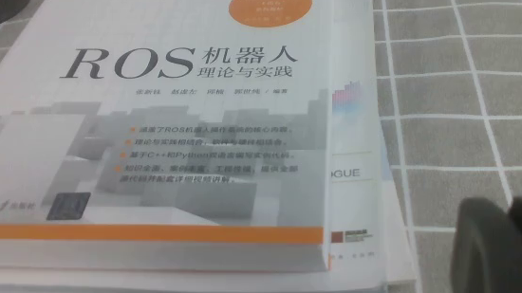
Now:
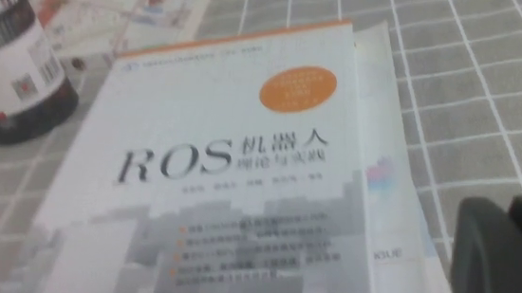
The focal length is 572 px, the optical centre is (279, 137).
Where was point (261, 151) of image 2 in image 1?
[225, 62]
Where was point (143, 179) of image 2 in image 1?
[95, 78]
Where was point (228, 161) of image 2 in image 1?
[189, 69]
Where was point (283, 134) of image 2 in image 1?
[250, 48]
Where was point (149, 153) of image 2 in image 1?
[104, 53]
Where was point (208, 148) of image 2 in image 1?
[168, 54]
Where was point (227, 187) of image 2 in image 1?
[185, 92]
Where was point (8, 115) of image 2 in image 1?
out of view
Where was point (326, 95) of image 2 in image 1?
[300, 14]
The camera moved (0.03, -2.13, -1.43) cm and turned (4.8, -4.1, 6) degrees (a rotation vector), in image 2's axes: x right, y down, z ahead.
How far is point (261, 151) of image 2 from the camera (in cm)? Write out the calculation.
Match in image 1: (225, 62)
Lens distortion: small
Corrected for the turn = (225, 62) rotated by (-4.8, 4.1, -6) degrees = (261, 114)
Shift in y = 114 − 151 = -37 px
Pixels from centre = 114 − 137 = -23 px
Depth = (focal length × move down − pixels from centre × move ahead) ÷ shift = (572 × (-2.13) − (-23) × (-1.43)) ÷ (-37) = (-1218.36 − 32.89) ÷ (-37) = -1251.25 ÷ (-37) = 33.8 cm
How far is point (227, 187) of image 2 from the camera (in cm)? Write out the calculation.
Match in image 1: (185, 92)
Lens distortion: small
Corrected for the turn = (185, 92) rotated by (-4.8, 4.1, -6) degrees = (225, 148)
Shift in y = 148 − 187 = -39 px
Pixels from centre = 148 − 137 = 11 px
Depth = (focal length × move down − pixels from centre × move ahead) ÷ shift = (572 × (-2.13) − 11 × (-1.43)) ÷ (-39) = (-1218.36 − (-15.73)) ÷ (-39) = -1202.63 ÷ (-39) = 30.8 cm
